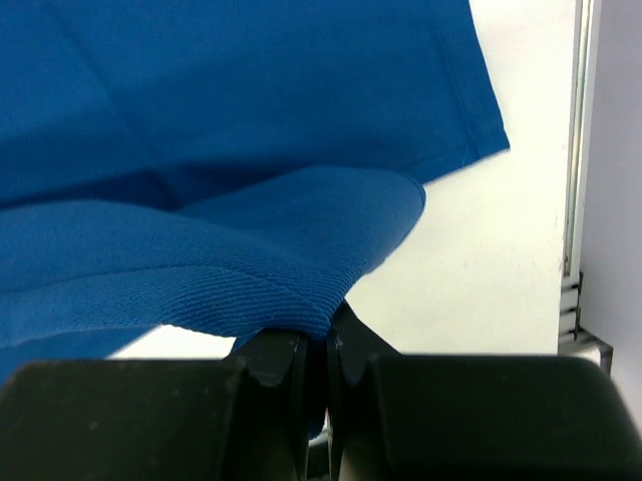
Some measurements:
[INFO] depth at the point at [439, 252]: 350 millimetres
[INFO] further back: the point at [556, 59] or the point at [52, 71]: the point at [556, 59]
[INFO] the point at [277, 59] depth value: 268 millimetres
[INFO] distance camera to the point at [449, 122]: 307 millimetres
